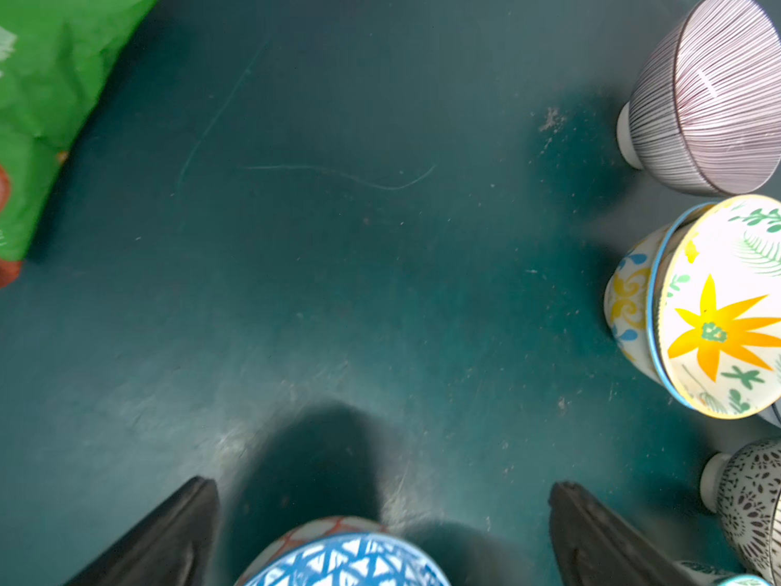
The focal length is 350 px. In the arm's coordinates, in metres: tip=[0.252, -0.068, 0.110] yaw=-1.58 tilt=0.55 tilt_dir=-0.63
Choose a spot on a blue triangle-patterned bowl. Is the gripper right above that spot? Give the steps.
Blue triangle-patterned bowl: at (338, 578)
Going straight down, the gripper lands at: (324, 398)
Offset right in the picture ≈ -0.002 m
Offset up in the picture ≈ -0.057 m
Picture right, in the arm's axes = (cos(yaw), sin(yaw)) = (cos(-1.58), sin(-1.58)) = (-0.009, -1.000)
Picture up, in the arm's axes = (-sin(yaw), cos(yaw)) = (1.000, -0.009)
Move = offset right × picture right + offset up × picture up = -0.002 × (-0.009, -1.000) + (-0.057) × (1.000, -0.009) = (-0.057, 0.003) m
New position = tip + move = (0.252, -0.068) + (-0.057, 0.003) = (0.195, -0.065) m
Distance to move = √((-0.057)² + 0.003²) = 0.057 m
Lined up (within 0.02 m)? 0.057 ≥ 0.02, so no
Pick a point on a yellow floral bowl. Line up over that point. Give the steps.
Yellow floral bowl: at (733, 308)
Going straight down, the gripper lands at: (324, 398)
Offset right in the picture ≈ 0.269 m
Offset up in the picture ≈ 0.042 m
Picture right, in the arm's axes = (cos(yaw), sin(yaw)) = (cos(-1.58), sin(-1.58)) = (-0.009, -1.000)
Picture up, in the arm's axes = (-sin(yaw), cos(yaw)) = (1.000, -0.009)
Move = offset right × picture right + offset up × picture up = 0.269 × (-0.009, -1.000) + 0.042 × (1.000, -0.009) = (0.040, -0.269) m
New position = tip + move = (0.252, -0.068) + (0.040, -0.269) = (0.292, -0.337) m
Distance to move = √(0.040² + (-0.269)²) = 0.272 m
Lined up already (within 0.02 m)? 0.272 ≥ 0.02, so no
